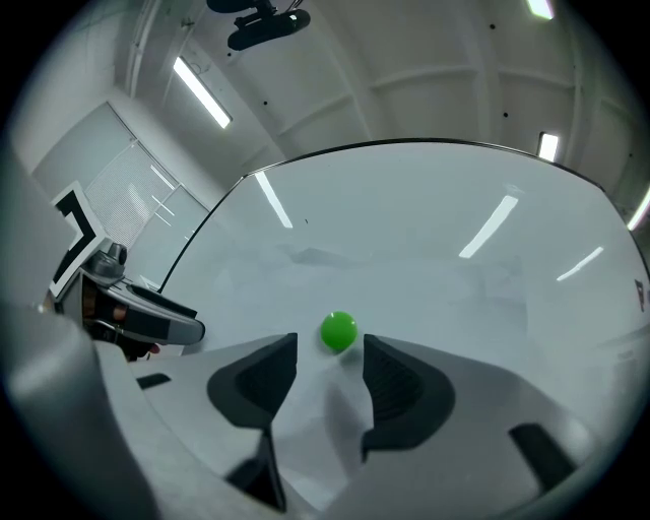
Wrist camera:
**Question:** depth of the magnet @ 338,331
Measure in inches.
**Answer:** 4.3 inches

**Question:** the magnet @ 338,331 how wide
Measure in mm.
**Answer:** 31 millimetres

